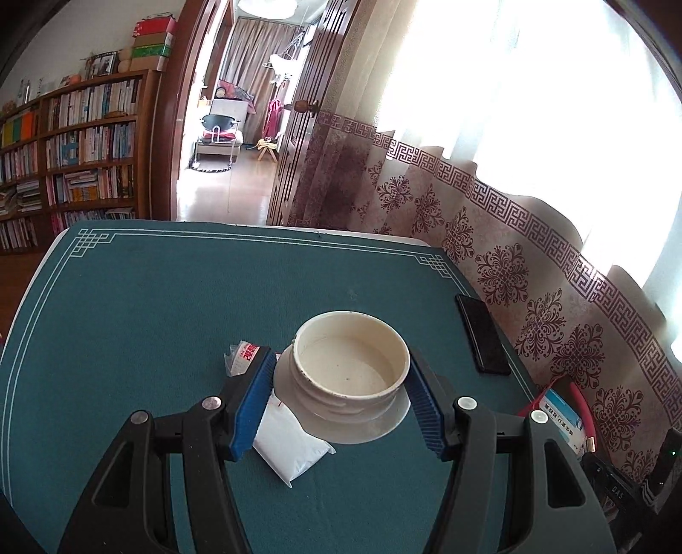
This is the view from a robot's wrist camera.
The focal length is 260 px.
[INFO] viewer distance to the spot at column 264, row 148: 3593 millimeters.
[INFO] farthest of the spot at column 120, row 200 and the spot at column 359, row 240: The spot at column 120, row 200.
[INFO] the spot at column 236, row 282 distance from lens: 323 millimeters.
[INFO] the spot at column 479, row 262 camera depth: 496 millimeters.
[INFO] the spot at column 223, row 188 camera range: 2447 millimeters.
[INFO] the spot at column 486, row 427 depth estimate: 62 millimeters.
